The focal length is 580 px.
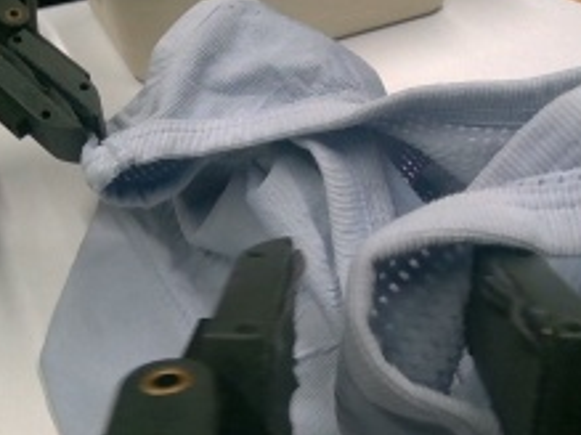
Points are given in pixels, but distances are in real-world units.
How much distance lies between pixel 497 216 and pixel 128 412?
0.063 metres

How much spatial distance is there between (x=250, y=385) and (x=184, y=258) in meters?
0.182

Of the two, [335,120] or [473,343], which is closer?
[473,343]

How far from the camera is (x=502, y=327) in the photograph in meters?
0.082

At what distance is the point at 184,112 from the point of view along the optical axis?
19.0cm

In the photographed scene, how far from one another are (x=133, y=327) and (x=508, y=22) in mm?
351

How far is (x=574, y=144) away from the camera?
10.4 cm

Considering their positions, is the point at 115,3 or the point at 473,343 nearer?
the point at 473,343

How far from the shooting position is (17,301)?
253mm

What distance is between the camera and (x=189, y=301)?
0.234 meters

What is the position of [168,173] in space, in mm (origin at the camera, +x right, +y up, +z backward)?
(-40, 14, -194)

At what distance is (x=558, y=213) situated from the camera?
9.1 centimetres

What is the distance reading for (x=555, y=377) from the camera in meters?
0.069

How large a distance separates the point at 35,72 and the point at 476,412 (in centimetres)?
18.2

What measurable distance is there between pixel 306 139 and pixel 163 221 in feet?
0.382

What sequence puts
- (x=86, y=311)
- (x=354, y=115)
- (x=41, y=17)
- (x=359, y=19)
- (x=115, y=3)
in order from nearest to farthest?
(x=354, y=115) → (x=86, y=311) → (x=115, y=3) → (x=359, y=19) → (x=41, y=17)

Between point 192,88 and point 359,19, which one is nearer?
point 192,88

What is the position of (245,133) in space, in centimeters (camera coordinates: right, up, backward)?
(-1.3, 2.4, -17.1)

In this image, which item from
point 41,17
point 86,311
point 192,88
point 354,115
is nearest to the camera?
point 354,115

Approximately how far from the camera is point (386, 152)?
16.9cm

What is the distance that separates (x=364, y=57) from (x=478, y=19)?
103mm

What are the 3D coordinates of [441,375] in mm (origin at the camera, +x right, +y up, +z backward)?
(28, -29, -103)

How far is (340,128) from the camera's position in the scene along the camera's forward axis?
0.546 ft
